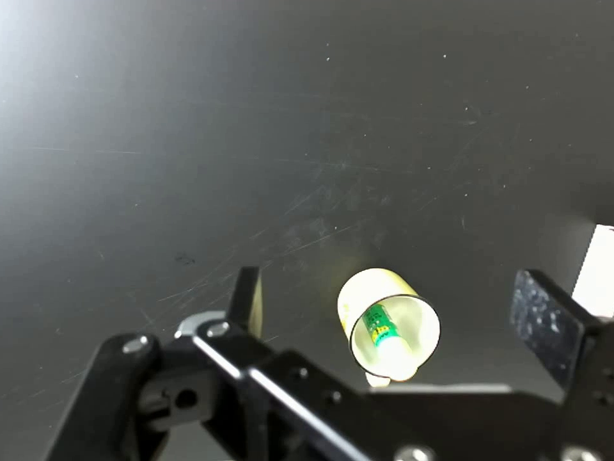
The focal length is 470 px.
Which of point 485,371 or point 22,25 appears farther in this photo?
point 485,371

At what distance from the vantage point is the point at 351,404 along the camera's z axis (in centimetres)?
8.3

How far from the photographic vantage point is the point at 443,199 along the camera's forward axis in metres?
0.527

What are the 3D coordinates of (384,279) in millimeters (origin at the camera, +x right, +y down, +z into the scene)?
(83, 53, 504)

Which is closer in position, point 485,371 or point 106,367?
point 106,367

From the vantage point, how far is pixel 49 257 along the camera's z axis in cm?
48.2

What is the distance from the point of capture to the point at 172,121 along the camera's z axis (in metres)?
0.459

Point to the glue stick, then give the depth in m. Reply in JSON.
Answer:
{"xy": [382, 328], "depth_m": 0.477}

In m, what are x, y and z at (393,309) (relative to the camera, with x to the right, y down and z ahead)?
(0.099, 0.091, 0.540)

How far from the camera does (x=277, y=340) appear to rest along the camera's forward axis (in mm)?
551

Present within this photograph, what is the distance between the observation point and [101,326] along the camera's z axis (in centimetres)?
51.3

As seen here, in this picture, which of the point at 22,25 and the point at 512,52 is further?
the point at 512,52

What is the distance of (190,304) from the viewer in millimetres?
520

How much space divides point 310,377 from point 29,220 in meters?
0.471

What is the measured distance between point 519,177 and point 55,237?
504 mm

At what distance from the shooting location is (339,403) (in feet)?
0.274

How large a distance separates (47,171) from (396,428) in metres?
0.474

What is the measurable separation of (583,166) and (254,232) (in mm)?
382
